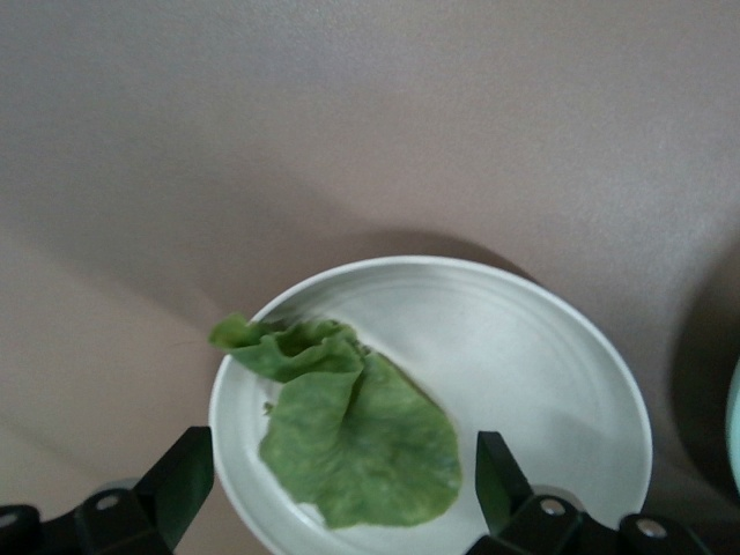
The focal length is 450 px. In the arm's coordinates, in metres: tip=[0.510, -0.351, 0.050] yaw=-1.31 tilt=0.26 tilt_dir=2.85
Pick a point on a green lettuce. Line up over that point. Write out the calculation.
Green lettuce: pixel (359, 429)
Where the gripper would land: (363, 390)
Error right in the image ≈ -0.003 m
Error up in the image ≈ -0.024 m
Image right, in the arm's axes = (cos(yaw), sin(yaw)) = (cos(-1.31), sin(-1.31)) = (0.258, -0.966)
Image up, in the arm's axes = (-sin(yaw), cos(yaw)) = (0.966, 0.258)
Move = error right * image right + error up * image up = -0.003 * (0.258, -0.966) + (-0.024) * (0.966, 0.258) = (-0.024, -0.003) m
New position = tip + move = (0.510, -0.351) + (-0.024, -0.003) = (0.486, -0.354) m
Distance to move = sqrt((-0.024)^2 + (-0.003)^2) = 0.024 m
Lined up already (within 0.02 m)? 0.024 >= 0.02, so no
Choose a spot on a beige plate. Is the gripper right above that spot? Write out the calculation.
Beige plate: pixel (531, 382)
Where the gripper would land: (363, 390)
Error right in the image ≈ 0.075 m
Error up in the image ≈ 0.004 m
Image right, in the arm's axes = (cos(yaw), sin(yaw)) = (cos(-1.31), sin(-1.31)) = (0.258, -0.966)
Image up, in the arm's axes = (-sin(yaw), cos(yaw)) = (0.966, 0.258)
Move = error right * image right + error up * image up = 0.075 * (0.258, -0.966) + 0.004 * (0.966, 0.258) = (0.023, -0.071) m
New position = tip + move = (0.510, -0.351) + (0.023, -0.071) = (0.533, -0.422) m
Distance to move = sqrt(0.023^2 + (-0.071)^2) = 0.075 m
Lined up (within 0.02 m)? 0.075 >= 0.02, so no
